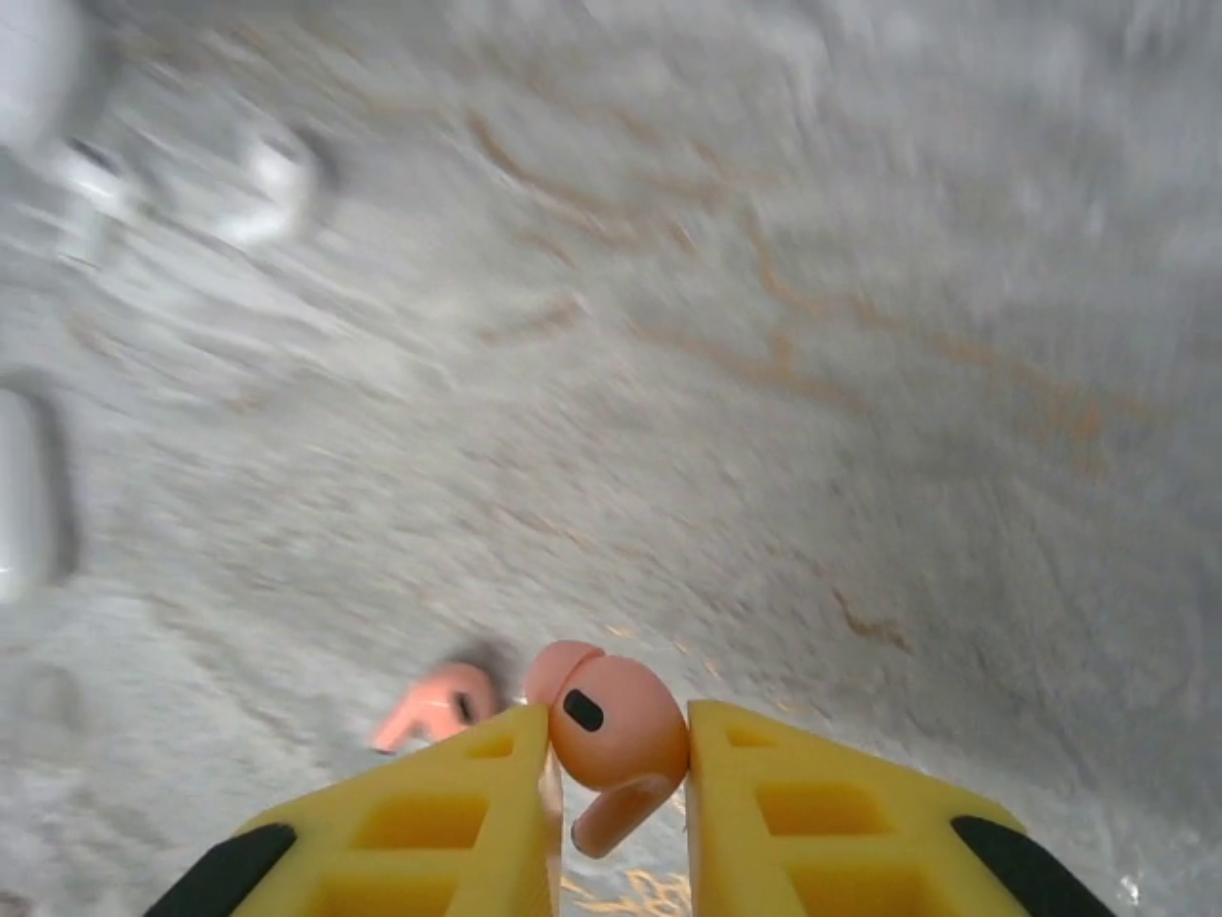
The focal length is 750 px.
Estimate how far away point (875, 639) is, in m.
0.13
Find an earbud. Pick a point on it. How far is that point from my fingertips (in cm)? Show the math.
Where the fingertips would meet: at (621, 741), depth ≈ 9.3 cm
Earbud: at (617, 726), depth ≈ 8.1 cm
Forward = object depth − fingertip depth = 8.1 − 9.3 = -1.2 cm
Right of the fingertips ≈ -0.1 cm
Down from the fingertips ≈ -0.6 cm
Total distance = √(forward² + right² + down²) = √((-1.2)² + (-0.1)² + (-0.6)²) = 1.3 cm
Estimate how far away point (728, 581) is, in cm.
14.3
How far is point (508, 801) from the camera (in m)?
0.07
